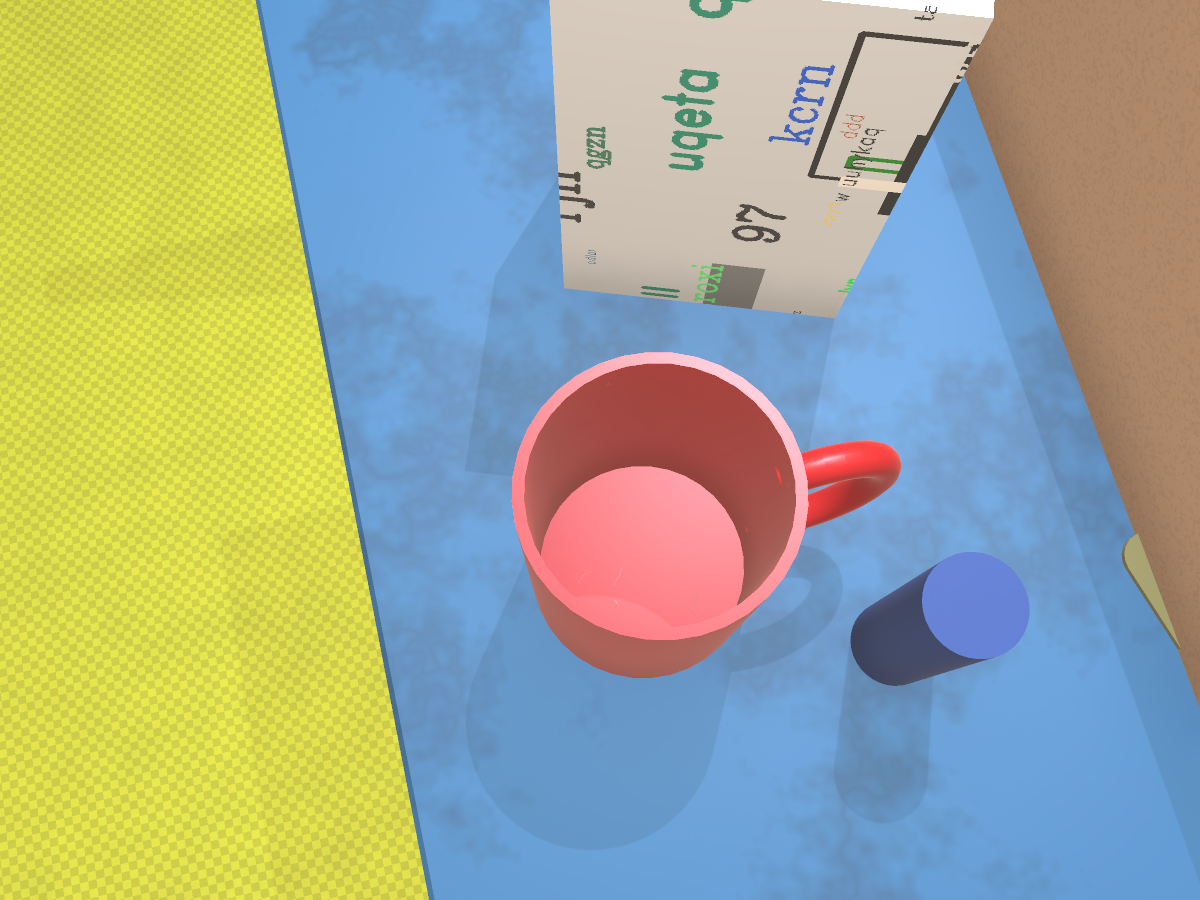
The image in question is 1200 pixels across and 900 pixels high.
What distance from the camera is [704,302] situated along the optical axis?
1.317ft

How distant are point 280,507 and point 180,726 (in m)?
0.243

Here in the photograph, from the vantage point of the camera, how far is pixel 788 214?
33.5cm

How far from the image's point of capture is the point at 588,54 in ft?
0.894

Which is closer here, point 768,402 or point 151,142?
point 768,402

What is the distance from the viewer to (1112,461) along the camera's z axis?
0.386m

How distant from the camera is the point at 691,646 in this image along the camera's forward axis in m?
0.290

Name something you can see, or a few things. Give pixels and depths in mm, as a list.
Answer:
- mug (670, 507): 379 mm

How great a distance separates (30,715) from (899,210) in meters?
1.074

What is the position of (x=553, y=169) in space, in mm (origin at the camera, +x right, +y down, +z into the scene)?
(-17, -103, 418)

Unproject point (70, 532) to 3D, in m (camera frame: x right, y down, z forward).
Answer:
(-0.562, 0.088, 1.213)

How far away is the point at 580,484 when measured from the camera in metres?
0.378

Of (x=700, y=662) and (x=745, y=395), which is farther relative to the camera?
(x=700, y=662)

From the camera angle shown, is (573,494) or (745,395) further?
(573,494)

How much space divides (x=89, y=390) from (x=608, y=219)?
1068mm

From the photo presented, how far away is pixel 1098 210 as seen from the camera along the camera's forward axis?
360 mm

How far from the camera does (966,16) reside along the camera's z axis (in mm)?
244

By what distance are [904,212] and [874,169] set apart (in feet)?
0.376
